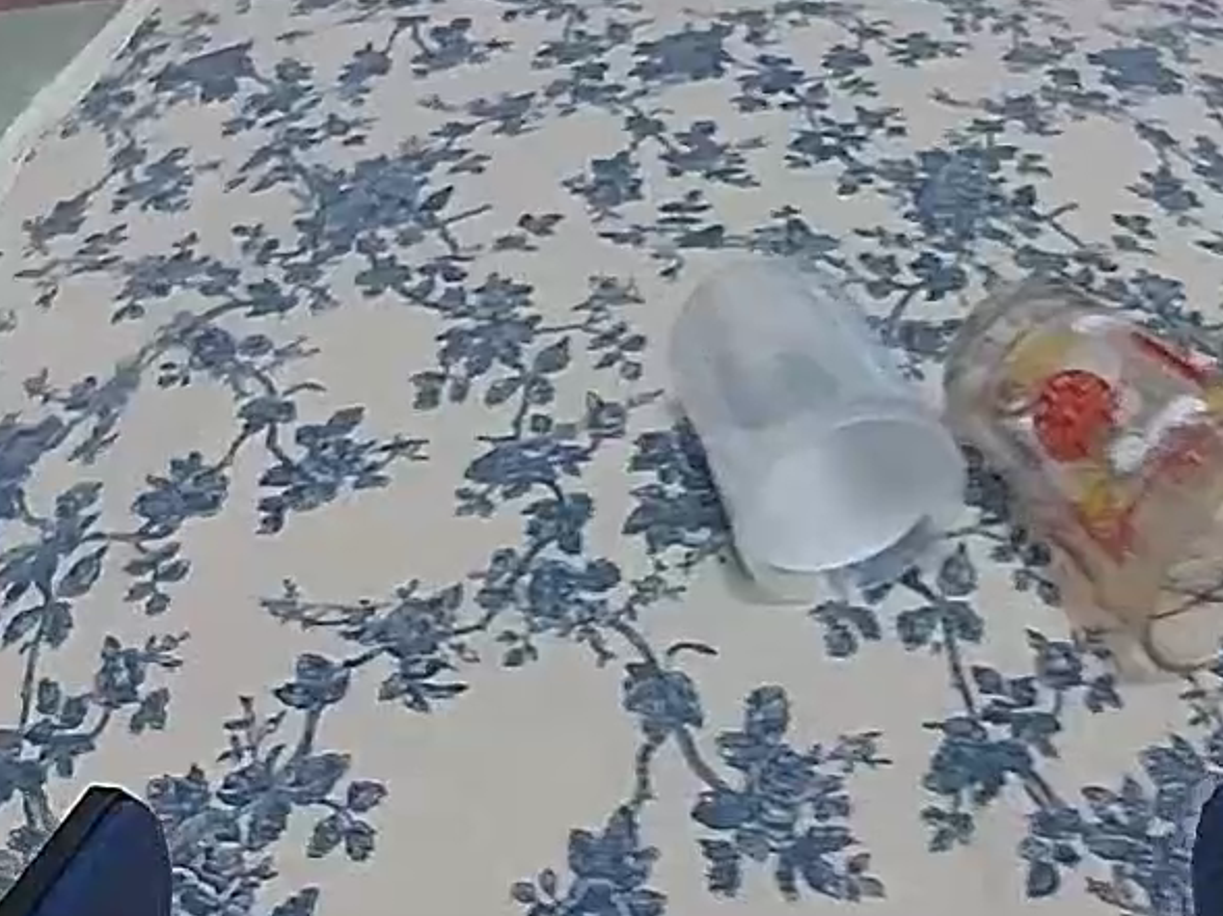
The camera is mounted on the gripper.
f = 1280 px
Measure longest side of the cup at (831, 458). Measure in mm.
96
Tell me how wide the cup at (831, 458) is. Measure in mm.
56
